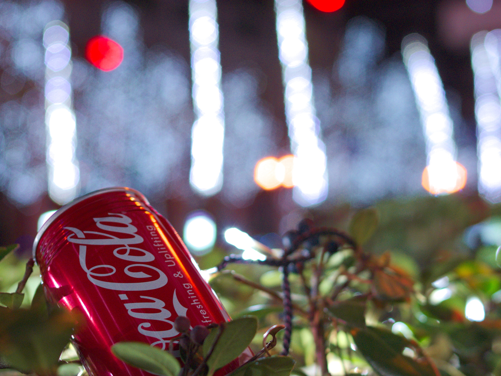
Distance between the red soda can at x=124, y=291 and the green leaf at x=396, y=364 please Answer: 143 mm
Roughly how long would you say the can top is? Answer: 58 mm
Checking: how far is the green leaf at x=396, y=364 from my camera right now? Answer: 270 mm
